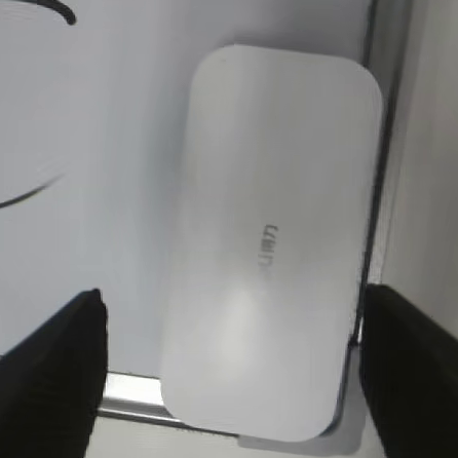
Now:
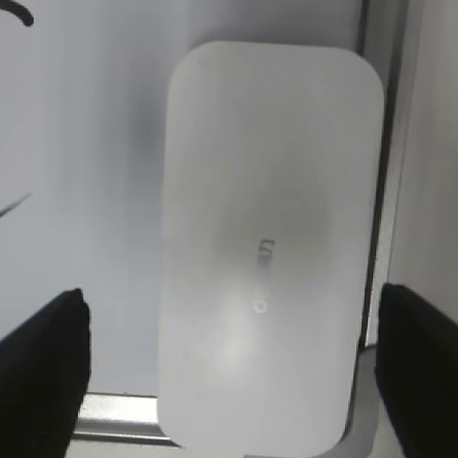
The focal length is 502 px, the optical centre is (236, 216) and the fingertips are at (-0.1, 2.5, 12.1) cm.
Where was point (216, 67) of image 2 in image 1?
[236, 69]
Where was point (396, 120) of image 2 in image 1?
[395, 129]
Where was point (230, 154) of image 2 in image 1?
[243, 147]
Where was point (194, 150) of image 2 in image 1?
[211, 141]
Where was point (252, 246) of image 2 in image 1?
[256, 232]
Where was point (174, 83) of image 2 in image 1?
[196, 81]
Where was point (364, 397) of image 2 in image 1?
[355, 394]
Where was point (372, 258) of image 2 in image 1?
[367, 258]
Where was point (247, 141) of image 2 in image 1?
[259, 136]
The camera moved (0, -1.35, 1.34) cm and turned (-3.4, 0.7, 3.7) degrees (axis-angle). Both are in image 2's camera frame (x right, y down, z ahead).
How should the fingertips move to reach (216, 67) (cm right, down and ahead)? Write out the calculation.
In image 1: (236, 69)
Lens distortion: small
Corrected for the turn = (236, 69) rotated by (3.4, -0.7, -3.7) degrees = (219, 37)
Parallax in y = 37 − 67 = -30 px
Pixels from centre = 37 − 216 = -179 px
Depth = (focal length × move down − pixels from centre × move ahead) / parallax = (502 × (-1.35) − (-179) × 1.34) / (-30) = (-677.7 − (-239.86)) / (-30) = -437.84 / (-30) = 14.6 cm
Right of the camera = (x − centre x) × depth / focal length = (216 − 236) × 14.6 / 502 = -0.6 cm
Down from the camera = (y − centre y) × depth / focal length = (67 − 216) × 14.6 / 502 = -4.3 cm
Offset = (right, down, depth) − fingertips = (-0.6, -4.3, 14.6) − (-0.1, 2.5, 12.1) = (-0.5, -6.8, 2.5) cm
Between the fingers? no
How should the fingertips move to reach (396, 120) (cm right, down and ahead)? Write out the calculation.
In image 1: (395, 129)
Lens distortion: small
Corrected for the turn = (395, 129) rotated by (3.4, -0.7, -3.7) degrees = (383, 88)
Parallax in y = 88 − 120 = -32 px
Pixels from centre = 88 − 216 = -128 px
Depth = (focal length × move down − pixels from centre × move ahead) / parallax = (502 × (-1.35) − (-128) × 1.34) / (-32) = (-677.7 − (-171.52)) / (-32) = -506.18 / (-32) = 15.8 cm
Right of the camera = (x − centre x) × depth / focal length = (396 − 236) × 15.8 / 502 = 5.0 cm
Down from the camera = (y − centre y) × depth / focal length = (120 − 216) × 15.8 / 502 = -3.0 cm
Offset = (right, down, depth) − fingertips = (5.0, -3.0, 15.8) − (-0.1, 2.5, 12.1) = (5.1, -5.5, 3.7) cm
Between the fingers? no
